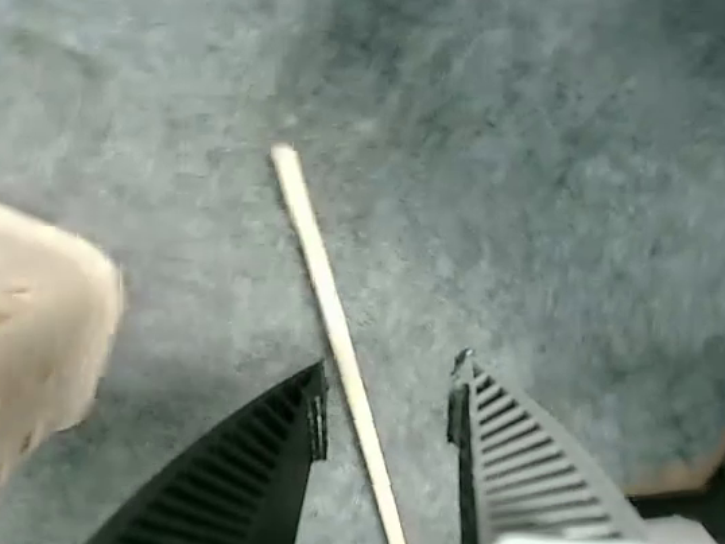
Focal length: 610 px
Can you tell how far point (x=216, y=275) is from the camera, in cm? Its depth is about 18.1 cm.
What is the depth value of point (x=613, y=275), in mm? Close to 173 mm.
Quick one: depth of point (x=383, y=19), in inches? I'd estimate 6.2 in.
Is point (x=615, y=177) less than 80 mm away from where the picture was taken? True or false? false
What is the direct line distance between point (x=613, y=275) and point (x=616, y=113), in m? 0.044 m or so.
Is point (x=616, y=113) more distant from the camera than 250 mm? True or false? false
